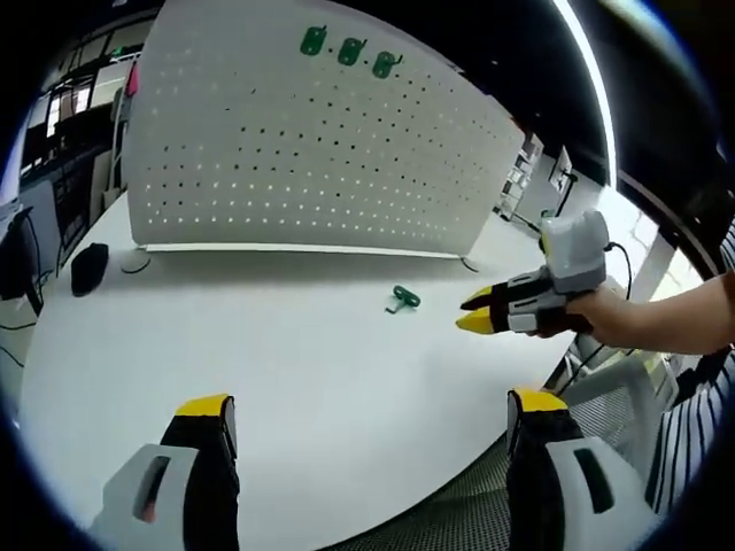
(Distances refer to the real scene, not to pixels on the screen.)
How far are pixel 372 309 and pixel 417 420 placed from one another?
0.16m

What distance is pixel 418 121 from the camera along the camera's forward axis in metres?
0.32

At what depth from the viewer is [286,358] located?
0.22 meters

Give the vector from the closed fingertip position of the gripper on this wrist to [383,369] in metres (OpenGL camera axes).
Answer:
(0.017, -0.042, -0.127)

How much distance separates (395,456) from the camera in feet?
0.57

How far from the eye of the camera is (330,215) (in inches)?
14.48

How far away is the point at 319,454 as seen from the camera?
0.16m

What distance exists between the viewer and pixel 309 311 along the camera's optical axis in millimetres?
285

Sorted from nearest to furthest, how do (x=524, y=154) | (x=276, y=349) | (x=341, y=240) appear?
1. (x=276, y=349)
2. (x=341, y=240)
3. (x=524, y=154)

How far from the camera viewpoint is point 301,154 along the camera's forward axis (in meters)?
0.28

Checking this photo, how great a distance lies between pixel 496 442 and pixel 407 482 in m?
0.12

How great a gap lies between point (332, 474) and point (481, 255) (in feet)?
2.33

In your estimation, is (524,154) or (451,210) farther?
(524,154)

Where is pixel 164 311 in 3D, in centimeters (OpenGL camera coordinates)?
(-22.9, -3.2, -19.9)

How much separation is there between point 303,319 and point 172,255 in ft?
0.74

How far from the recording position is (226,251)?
0.32m

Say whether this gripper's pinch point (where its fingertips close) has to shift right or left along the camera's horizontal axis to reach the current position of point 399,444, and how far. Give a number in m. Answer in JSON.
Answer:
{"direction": "right", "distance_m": 0.029}

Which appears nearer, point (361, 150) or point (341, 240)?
point (361, 150)

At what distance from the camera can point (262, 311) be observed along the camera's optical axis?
0.26m

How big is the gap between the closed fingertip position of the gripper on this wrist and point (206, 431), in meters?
0.09

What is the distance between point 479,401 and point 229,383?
272mm

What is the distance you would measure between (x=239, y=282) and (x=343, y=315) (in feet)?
0.47

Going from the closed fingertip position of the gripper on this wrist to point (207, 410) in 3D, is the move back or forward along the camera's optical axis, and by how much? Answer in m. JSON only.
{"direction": "back", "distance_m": 0.049}

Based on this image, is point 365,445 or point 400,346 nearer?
point 365,445

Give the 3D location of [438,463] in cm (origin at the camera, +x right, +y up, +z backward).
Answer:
(6.4, -16.7, -17.4)

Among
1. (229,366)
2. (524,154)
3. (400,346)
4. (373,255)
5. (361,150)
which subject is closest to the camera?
(229,366)

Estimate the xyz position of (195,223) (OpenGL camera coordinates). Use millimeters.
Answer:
(-244, 84, -271)
